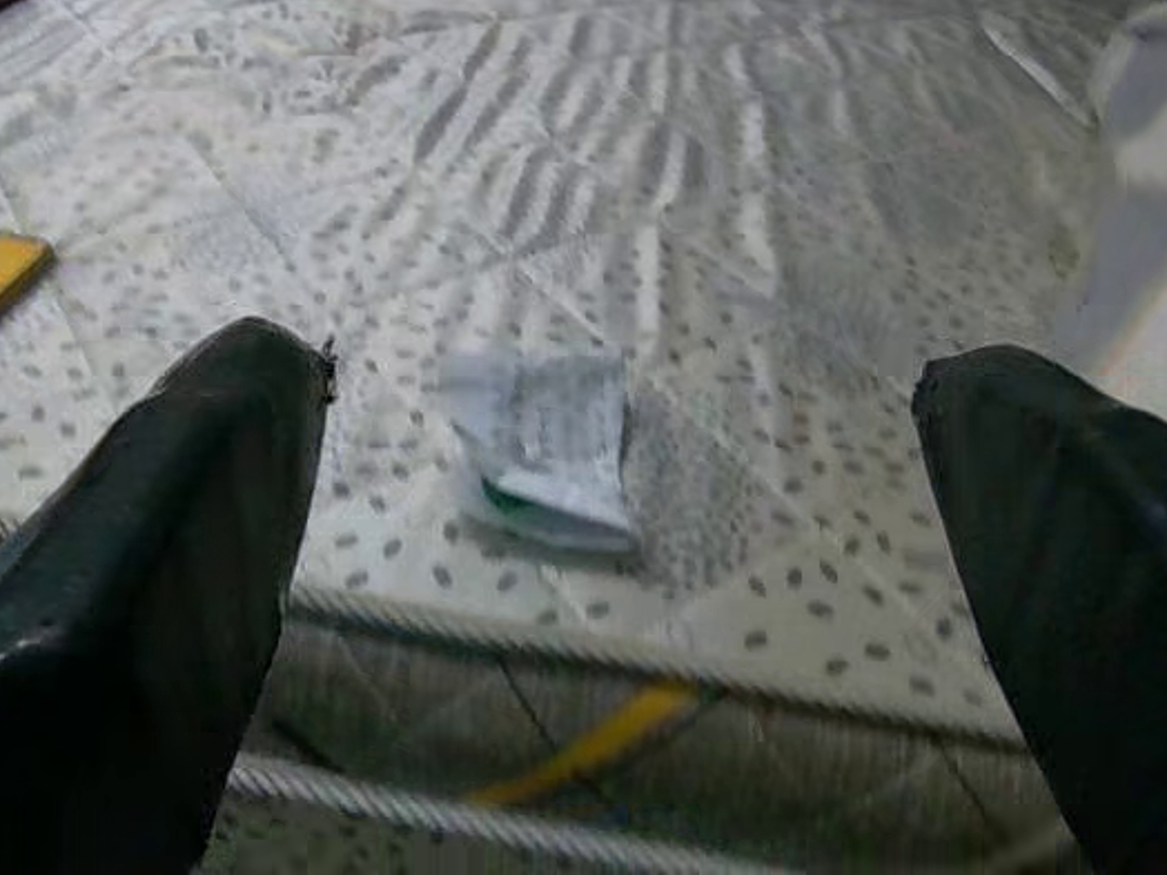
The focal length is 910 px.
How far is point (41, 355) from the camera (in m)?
0.37
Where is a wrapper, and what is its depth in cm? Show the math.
Location: (546, 444)
Endpoints: (530, 351), (543, 542)
Span in pixels = sqrt((543 - 530)**2 + (542 - 351)**2) = 191 px
Actual span ~ 7.4 cm
Depth = focal length * actual span / span in pixels = 910 * 7.4 / 191 = 35.3 cm
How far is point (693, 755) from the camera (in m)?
0.29
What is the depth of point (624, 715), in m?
0.29
